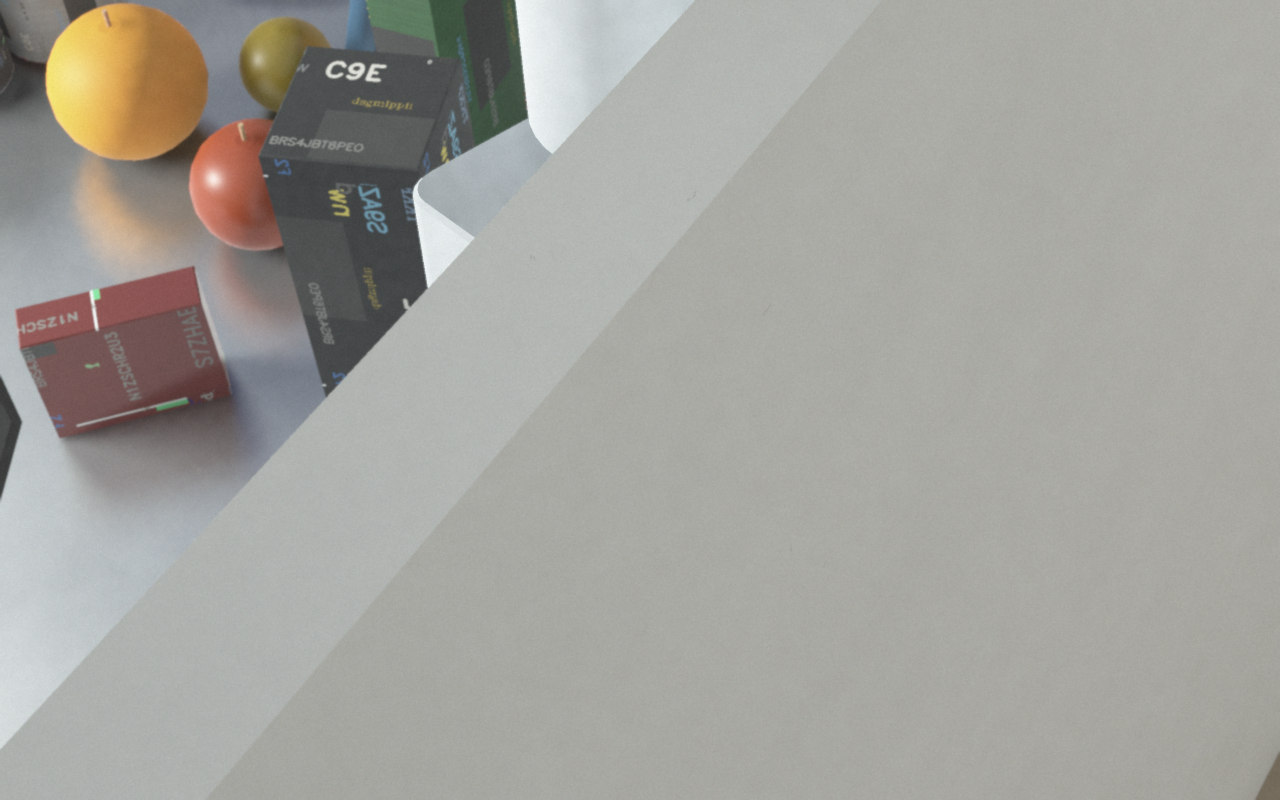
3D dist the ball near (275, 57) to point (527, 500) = 91.1 centimetres
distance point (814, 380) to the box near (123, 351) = 72.6 centimetres
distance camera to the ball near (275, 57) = 109.1 centimetres
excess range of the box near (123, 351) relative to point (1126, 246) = 54.0 centimetres
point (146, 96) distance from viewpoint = 106.1 centimetres
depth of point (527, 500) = 21.8 centimetres
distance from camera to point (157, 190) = 109.8 centimetres
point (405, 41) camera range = 95.5 centimetres
